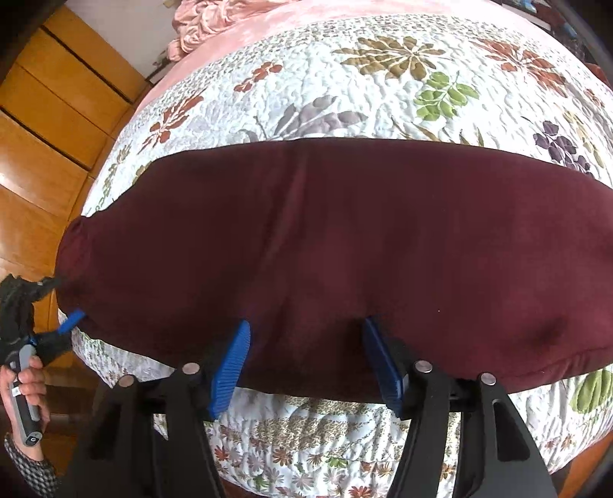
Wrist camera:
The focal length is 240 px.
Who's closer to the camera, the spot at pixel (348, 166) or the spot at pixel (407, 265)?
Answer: the spot at pixel (407, 265)
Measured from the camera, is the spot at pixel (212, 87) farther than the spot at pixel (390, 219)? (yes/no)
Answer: yes
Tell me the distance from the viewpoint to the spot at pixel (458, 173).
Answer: roughly 11.9 centimetres
